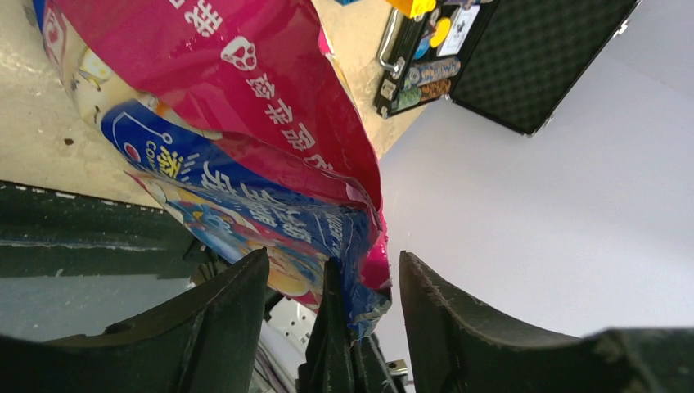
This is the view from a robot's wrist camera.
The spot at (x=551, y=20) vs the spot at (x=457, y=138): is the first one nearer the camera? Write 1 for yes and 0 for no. 1
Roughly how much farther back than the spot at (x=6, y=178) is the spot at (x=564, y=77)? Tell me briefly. I'd say 35.1cm.
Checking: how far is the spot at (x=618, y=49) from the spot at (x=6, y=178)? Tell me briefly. Straight line: 99.4cm.
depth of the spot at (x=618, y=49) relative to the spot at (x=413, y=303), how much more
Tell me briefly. My estimate is 60.6cm.
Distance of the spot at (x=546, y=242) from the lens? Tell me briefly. Looks like 72.3cm.
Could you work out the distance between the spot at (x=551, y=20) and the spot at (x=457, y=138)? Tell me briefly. It's about 29.3cm.
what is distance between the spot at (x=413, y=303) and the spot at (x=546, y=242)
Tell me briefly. roughly 72.0cm
